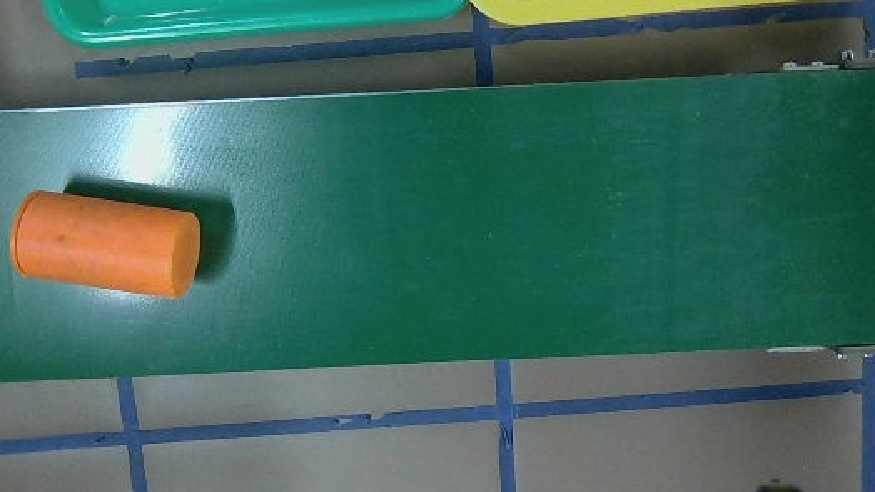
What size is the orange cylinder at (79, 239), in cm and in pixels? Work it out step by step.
True size ≈ 9.4 cm
Edge pixels: (13, 230), (198, 257)
Apparent size = √((198 − 13)² + (257 − 230)²) = 187 px
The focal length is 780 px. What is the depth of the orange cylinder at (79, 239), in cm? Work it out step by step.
Distance from the camera = focal length × true size / apparent size = 780 × 9.4 / 187 = 39.2 cm
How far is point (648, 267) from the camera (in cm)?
42.0
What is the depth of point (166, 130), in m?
0.414
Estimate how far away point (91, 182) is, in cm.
41.9
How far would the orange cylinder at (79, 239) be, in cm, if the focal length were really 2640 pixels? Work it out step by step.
Distance from the camera = focal length × true size / apparent size = 2640 × 9.4 / 187 = 132.7 cm
